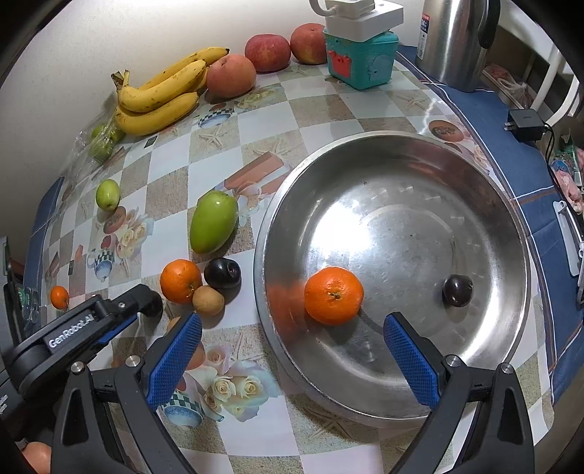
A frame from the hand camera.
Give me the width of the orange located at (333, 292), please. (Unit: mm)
Approx. 38 millimeters
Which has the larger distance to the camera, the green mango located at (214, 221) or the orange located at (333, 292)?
The green mango
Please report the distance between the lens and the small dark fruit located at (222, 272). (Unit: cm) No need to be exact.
Approx. 16 centimeters
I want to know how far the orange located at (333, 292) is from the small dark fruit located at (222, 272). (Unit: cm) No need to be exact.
Approx. 8 centimeters
